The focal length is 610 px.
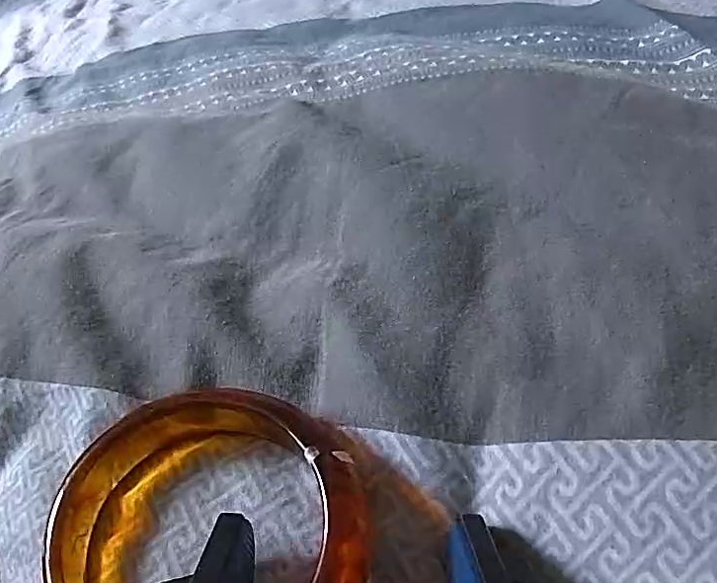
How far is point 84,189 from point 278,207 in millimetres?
98

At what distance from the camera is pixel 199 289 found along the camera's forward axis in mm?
170

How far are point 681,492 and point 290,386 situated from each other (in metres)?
0.088

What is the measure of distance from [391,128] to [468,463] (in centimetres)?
13.1

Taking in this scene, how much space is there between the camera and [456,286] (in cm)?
15.0

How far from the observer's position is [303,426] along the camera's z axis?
12.3cm

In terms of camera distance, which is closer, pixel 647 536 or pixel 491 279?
pixel 647 536

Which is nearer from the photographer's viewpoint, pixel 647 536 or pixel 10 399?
pixel 647 536

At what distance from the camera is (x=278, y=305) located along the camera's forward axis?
0.158m

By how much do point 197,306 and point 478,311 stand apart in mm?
76

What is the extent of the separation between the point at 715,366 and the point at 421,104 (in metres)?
0.143

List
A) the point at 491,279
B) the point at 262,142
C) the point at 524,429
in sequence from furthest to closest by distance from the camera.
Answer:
the point at 262,142 → the point at 491,279 → the point at 524,429

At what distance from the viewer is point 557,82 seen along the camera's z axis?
212 mm

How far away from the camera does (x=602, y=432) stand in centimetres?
11.2

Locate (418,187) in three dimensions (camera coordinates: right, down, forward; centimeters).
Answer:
(1.8, -3.2, 18.2)

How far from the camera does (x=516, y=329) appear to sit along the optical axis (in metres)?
0.136

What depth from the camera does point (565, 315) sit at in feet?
0.445

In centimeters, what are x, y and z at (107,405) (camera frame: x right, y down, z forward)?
(-6.5, 2.8, 14.7)

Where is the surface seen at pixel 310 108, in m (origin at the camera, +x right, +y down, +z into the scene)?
(-0.019, -0.073, 0.235)

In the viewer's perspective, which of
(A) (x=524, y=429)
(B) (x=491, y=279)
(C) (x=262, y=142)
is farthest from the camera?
(C) (x=262, y=142)

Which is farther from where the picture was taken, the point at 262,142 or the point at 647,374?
the point at 262,142

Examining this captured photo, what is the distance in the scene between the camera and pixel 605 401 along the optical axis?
0.384 ft
